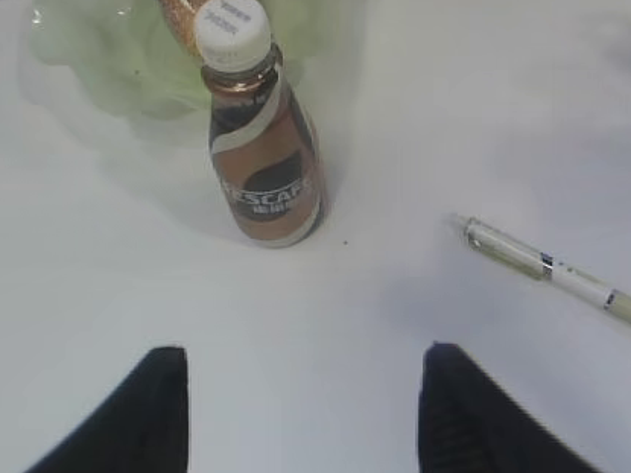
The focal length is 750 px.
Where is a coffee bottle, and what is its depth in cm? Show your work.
Position in the image: (262, 134)
Opposite edges: (210, 128), (303, 111)
Size in pixels = √((303 - 210)² + (128 - 111)²) = 95 px
True size ≈ 4.7 cm
Depth = focal length × true size / size in pixels = 750 × 4.7 / 95 = 37.1 cm
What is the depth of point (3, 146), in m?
0.510
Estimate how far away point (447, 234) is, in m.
0.434
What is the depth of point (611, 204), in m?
0.430
